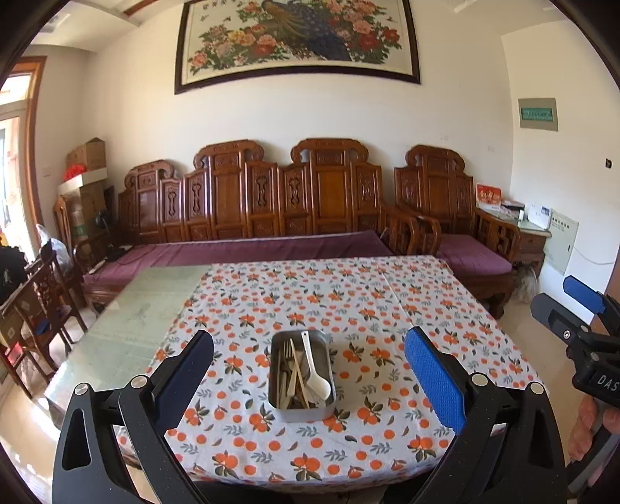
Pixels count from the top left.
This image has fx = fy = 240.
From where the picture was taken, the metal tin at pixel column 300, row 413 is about 14.0in away.
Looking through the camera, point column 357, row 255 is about 49.7in away.
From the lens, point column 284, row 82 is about 50.2in away.
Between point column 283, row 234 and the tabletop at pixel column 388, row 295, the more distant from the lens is point column 283, row 234.
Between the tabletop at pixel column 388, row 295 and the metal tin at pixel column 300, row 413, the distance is 19.4in.
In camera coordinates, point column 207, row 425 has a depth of 13.8in.
